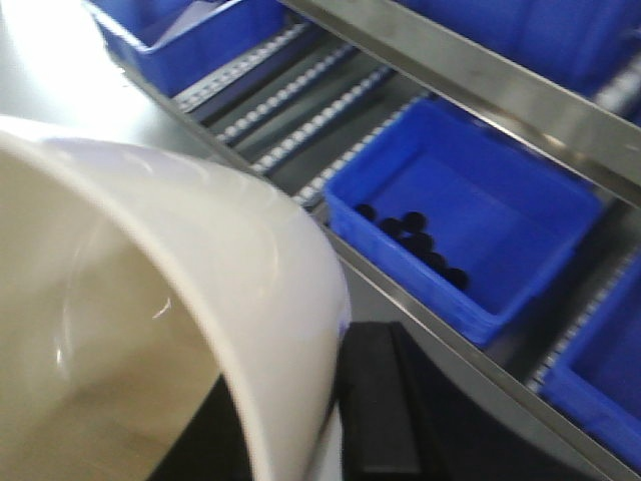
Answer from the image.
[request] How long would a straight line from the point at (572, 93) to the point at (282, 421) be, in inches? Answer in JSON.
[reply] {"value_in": 21.6}
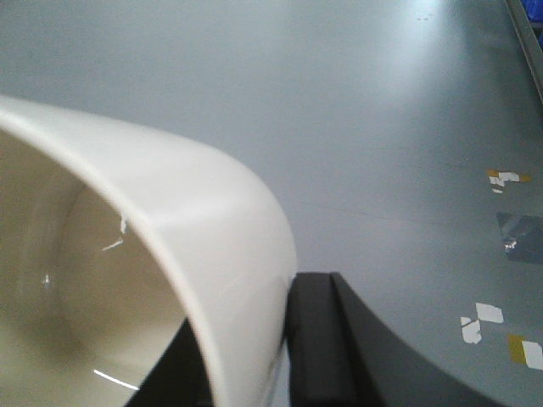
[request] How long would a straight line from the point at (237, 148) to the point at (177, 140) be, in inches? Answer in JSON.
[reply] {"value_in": 53.2}
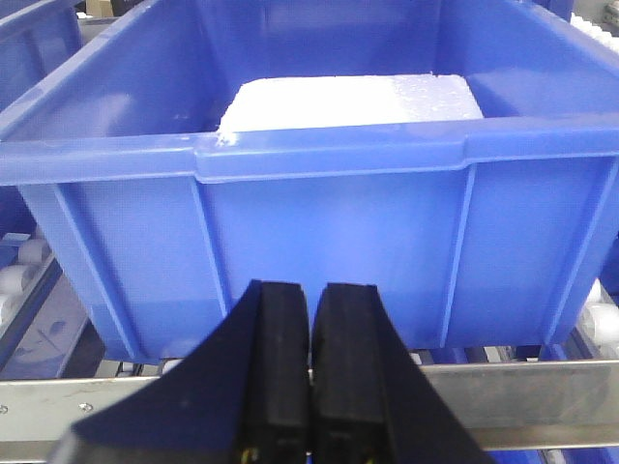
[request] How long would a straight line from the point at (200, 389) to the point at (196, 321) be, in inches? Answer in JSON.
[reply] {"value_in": 9.5}
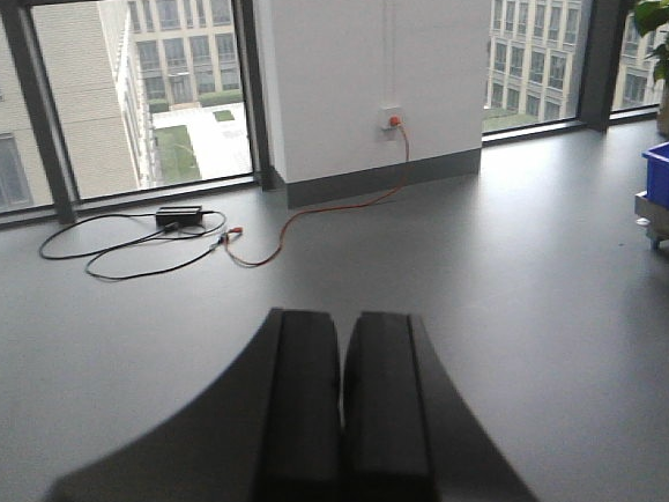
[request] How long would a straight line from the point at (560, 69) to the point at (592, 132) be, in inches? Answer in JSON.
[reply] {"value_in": 13.5}
